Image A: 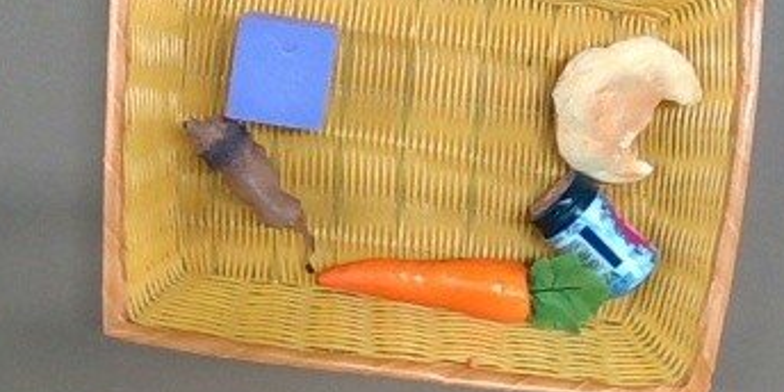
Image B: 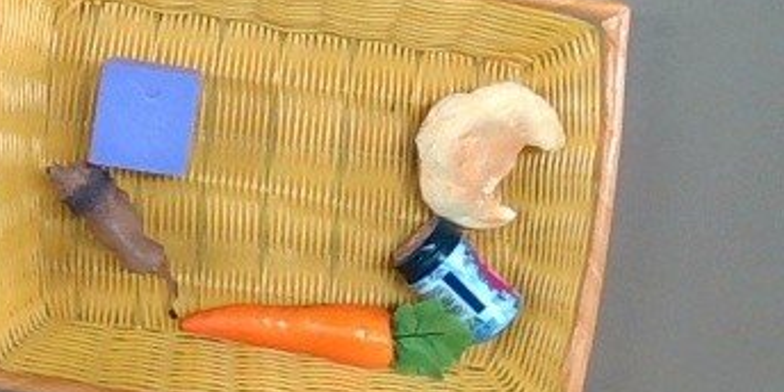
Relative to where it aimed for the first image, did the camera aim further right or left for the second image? Right
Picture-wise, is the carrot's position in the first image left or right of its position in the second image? Right
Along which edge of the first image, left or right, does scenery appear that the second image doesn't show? Left
